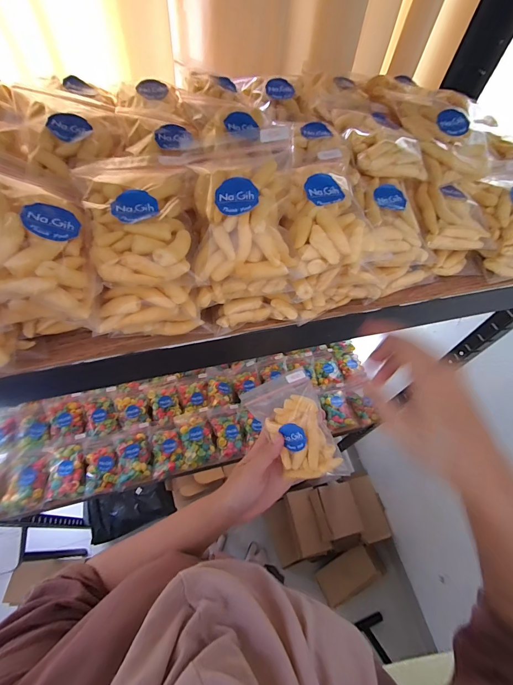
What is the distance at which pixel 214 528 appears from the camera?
0.32 m

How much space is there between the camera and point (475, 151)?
0.28 meters

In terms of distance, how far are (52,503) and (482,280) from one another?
0.81 m

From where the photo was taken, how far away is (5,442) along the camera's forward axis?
2.125 ft

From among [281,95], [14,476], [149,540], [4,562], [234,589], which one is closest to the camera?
[234,589]

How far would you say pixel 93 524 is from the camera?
1.10 meters

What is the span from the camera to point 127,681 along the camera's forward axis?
0.18 m

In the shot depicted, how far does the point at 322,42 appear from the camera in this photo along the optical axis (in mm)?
377

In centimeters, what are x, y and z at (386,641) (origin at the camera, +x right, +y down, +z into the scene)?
(45.1, 103.8, 107.6)

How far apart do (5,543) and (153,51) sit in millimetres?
1115

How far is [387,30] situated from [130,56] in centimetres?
32.0

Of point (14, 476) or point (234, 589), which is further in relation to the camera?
point (14, 476)

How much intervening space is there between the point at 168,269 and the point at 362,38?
44.4 centimetres

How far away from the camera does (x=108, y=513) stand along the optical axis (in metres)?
1.13

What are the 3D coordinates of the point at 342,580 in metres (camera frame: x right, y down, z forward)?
(0.310, 0.857, 1.114)

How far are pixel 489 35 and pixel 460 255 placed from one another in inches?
12.11

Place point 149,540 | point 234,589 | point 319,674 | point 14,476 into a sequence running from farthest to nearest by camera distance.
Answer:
point 14,476 > point 149,540 > point 234,589 > point 319,674

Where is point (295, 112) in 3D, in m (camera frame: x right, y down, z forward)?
(0.038, -0.227, 0.305)

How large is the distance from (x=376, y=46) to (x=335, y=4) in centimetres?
8.6

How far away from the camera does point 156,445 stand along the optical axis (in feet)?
2.17

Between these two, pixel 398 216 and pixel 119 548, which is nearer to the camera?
pixel 398 216

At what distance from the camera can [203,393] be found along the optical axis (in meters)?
0.73

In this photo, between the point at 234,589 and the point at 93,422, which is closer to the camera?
the point at 234,589
